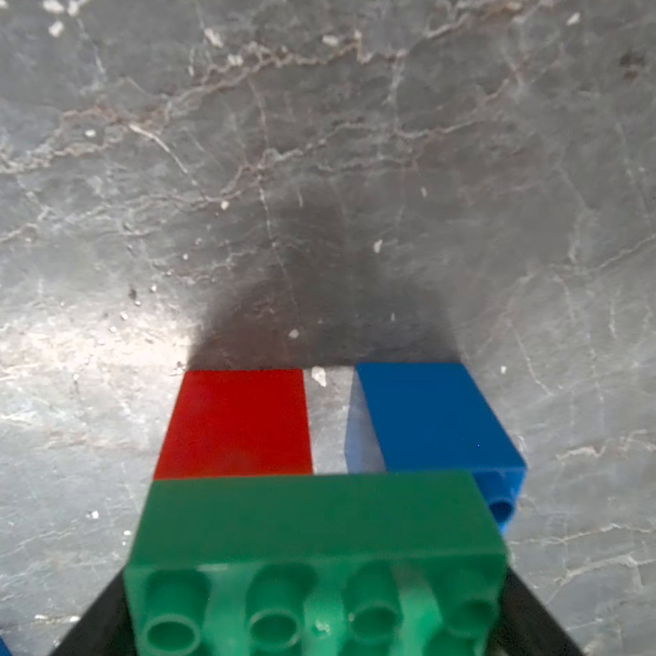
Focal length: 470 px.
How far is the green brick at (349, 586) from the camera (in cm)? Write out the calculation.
Actual span ≈ 6.0 cm
Opposite edges: (129, 601), (503, 577)
Span in pixels = √((503 − 129)² + (601 − 577)²) = 375 px
Depth = focal length × actual span / span in pixels = 470 × 6.0 / 375 = 7.5 cm
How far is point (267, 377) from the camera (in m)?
0.127
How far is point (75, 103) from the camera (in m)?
0.097
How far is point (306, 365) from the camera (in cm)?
13.2
